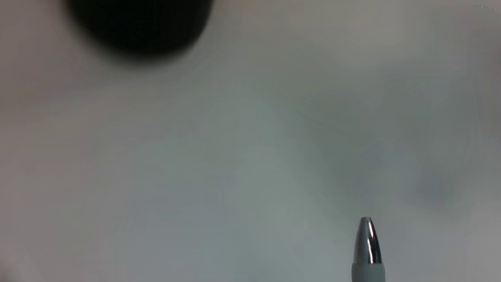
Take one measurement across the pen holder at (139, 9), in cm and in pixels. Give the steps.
Real size ≈ 6.8 cm
Edges: (71, 13), (209, 13)
Size in pixels = 209 - 71 = 138 px
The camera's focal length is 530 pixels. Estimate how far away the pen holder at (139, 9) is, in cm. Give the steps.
Distance = focal length × real size / size in pixels = 530 × 6.8 / 138 = 26.1 cm
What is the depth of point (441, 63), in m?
0.339
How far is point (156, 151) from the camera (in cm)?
27.1
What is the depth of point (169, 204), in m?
0.263
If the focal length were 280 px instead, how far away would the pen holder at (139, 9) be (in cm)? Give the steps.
Distance = focal length × real size / size in pixels = 280 × 6.8 / 138 = 13.8 cm
